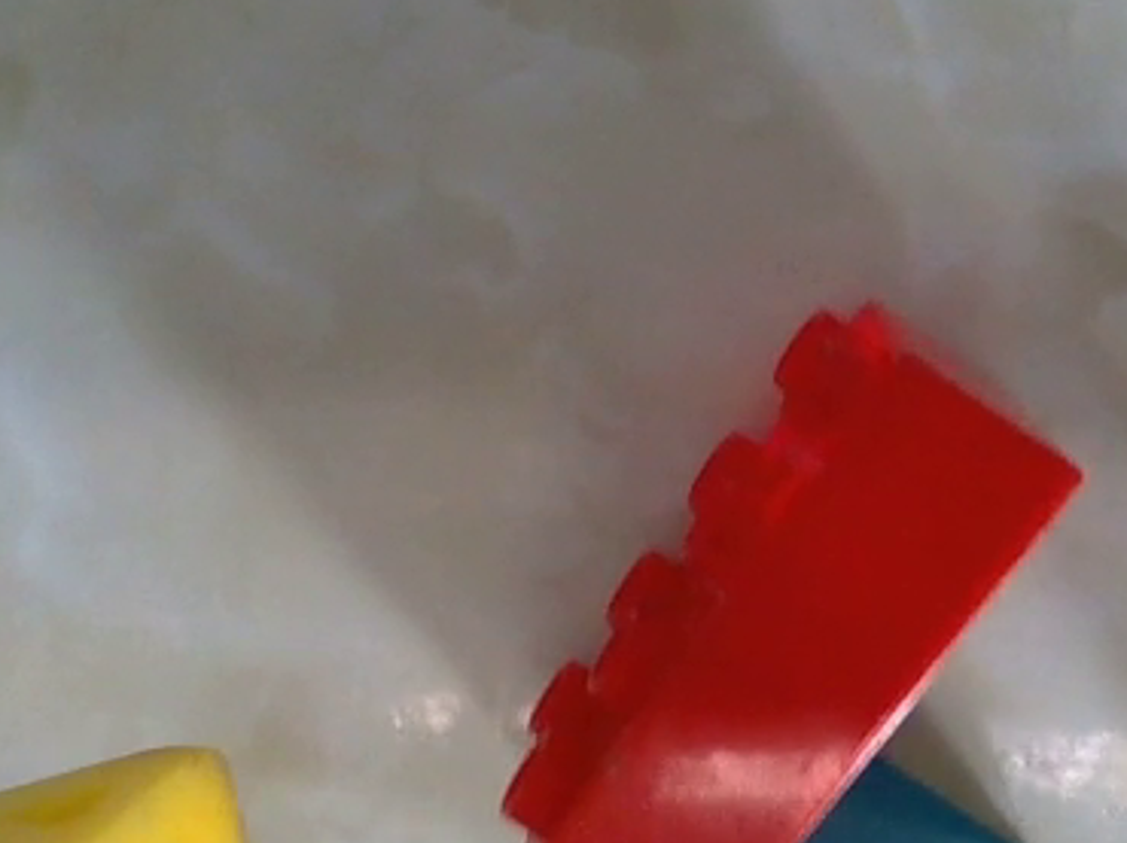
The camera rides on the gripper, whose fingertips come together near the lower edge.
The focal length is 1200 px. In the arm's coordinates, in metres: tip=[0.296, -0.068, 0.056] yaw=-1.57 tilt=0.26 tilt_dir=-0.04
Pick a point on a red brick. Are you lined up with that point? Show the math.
Red brick: at (802, 649)
Going straight down, the gripper lands at: (712, 732)
Gap right in the image: about 0.008 m
Gap up in the image: about 0.008 m
Image right, in the arm's axes = (cos(yaw), sin(yaw)) = (cos(-1.57), sin(-1.57)) = (0.001, -1.000)
Image up, in the arm's axes = (-sin(yaw), cos(yaw)) = (1.000, 0.001)
Move = gap right * image right + gap up * image up = 0.008 * (0.001, -1.000) + 0.008 * (1.000, 0.001) = (0.008, -0.008) m
Goal = tip + move = (0.296, -0.068) + (0.008, -0.008) = (0.304, -0.076) m
Distance to move = sqrt(0.008^2 + (-0.008)^2) = 0.011 m
Lined up (within 0.02 m)? 0.011 < 0.02, so yes
